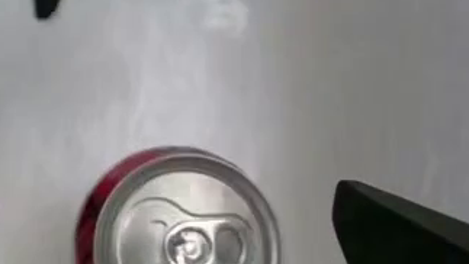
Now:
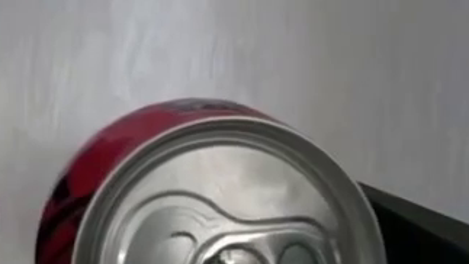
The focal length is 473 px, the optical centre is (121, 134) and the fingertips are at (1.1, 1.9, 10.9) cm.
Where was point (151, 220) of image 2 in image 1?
[140, 214]
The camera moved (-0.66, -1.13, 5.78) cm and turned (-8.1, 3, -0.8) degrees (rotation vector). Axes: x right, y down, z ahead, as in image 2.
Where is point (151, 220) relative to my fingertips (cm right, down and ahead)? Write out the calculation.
Match in image 1: (140, 214)
Lens distortion: small
With the camera's turn undone = (140, 214) rotated by (8.1, -3, 0.8) degrees = (114, 146)
Shift in y = 146 - 220 = -74 px
Pixels from centre = 146 - 134 = 12 px
Depth = (focal length * move down - pixels from centre * move ahead) / shift = (473 * (-1.13) - 12 * 5.78) / (-74) = (-534.49 - 69.36) / (-74) = -603.85 / (-74) = 8.2 cm
Right of the camera = (x - centre x) * depth / focal length = (151 - 121) * 8.2 / 473 = 0.5 cm
Down from the camera = (y - centre y) * depth / focal length = (220 - 134) * 8.2 / 473 = 1.5 cm
Offset = (right, down, depth) - fingertips = (0.5, 1.5, 8.2) - (1.1, 1.9, 10.9) = (-0.6, -0.4, -2.7) cm
Would closing now pinch that exact spot? maybe
